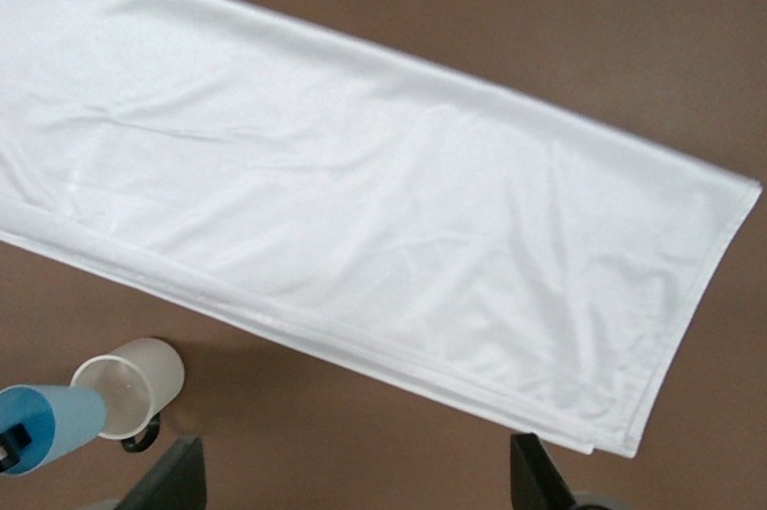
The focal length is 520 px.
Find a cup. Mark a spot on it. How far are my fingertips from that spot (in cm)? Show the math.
Where the fingertips would meet: at (360, 442), depth ≈ 16.4 cm
Cup: at (63, 418), depth ≈ 46.9 cm
Forward = object depth − fingertip depth = 46.9 − 16.4 = 30.5 cm
Right of the fingertips ≈ -29.0 cm
Down from the fingertips ≈ 9.1 cm
Straight-line distance = √(forward² + right² + down²) = √(30.5² + (-29.0)² + 9.1²) = 43.1 cm
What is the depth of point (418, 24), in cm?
56.4
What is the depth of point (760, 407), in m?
0.586
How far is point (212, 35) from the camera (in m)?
0.582
